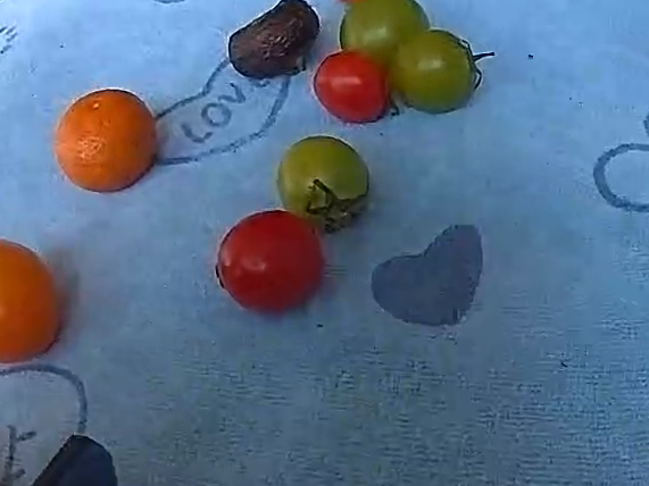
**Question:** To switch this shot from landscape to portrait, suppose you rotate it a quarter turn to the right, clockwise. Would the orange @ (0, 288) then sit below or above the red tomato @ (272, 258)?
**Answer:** above

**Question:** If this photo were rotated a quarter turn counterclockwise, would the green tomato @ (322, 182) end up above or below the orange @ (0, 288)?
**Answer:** above

